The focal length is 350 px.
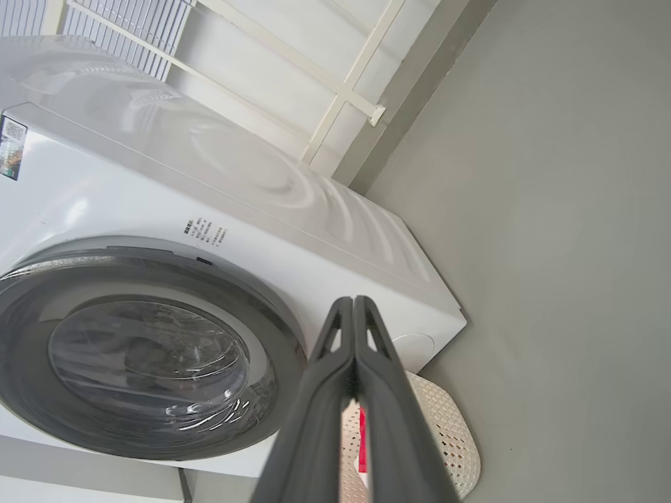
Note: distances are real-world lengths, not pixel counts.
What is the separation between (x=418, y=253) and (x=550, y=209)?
0.30 meters

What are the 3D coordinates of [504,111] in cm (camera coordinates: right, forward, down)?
(40.7, 83.6, -33.7)

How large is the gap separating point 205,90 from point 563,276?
134.2 centimetres

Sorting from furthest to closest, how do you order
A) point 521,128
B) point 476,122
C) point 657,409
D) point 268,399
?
point 476,122
point 521,128
point 268,399
point 657,409

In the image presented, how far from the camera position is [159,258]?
0.44 m

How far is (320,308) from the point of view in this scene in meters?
0.56

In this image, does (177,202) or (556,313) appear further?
(556,313)

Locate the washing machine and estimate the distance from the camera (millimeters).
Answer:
[126, 188], 435 millimeters

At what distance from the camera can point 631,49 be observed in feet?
1.94

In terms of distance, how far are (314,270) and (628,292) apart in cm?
43.5

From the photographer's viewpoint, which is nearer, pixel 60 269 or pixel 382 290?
pixel 60 269

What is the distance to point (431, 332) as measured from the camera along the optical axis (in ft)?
2.06

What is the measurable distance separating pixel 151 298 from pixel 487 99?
0.92 m

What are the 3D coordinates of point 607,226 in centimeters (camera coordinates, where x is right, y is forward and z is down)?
(41.0, 50.4, -3.8)

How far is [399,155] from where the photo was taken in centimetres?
127.1

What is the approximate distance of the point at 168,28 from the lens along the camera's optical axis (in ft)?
4.02

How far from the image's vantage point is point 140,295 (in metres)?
0.47

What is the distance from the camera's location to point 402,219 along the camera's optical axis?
41.69 inches

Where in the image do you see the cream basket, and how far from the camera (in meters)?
(456,434), 0.510 meters
